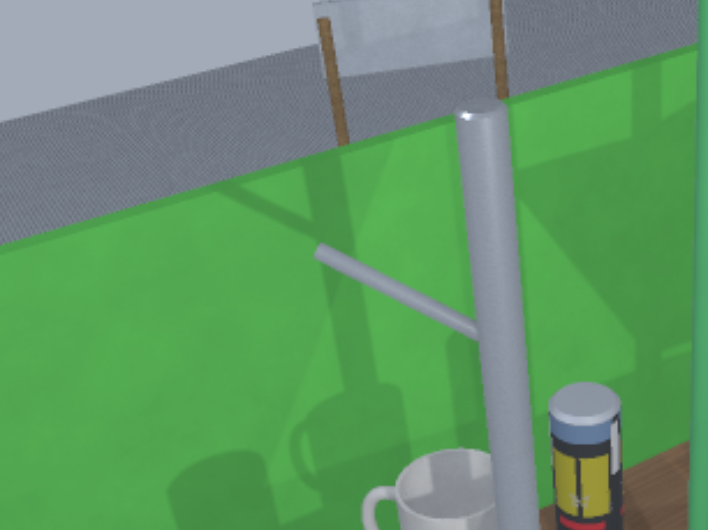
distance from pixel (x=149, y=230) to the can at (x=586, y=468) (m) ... 0.430
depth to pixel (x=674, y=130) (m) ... 1.181
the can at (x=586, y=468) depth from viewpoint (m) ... 0.779
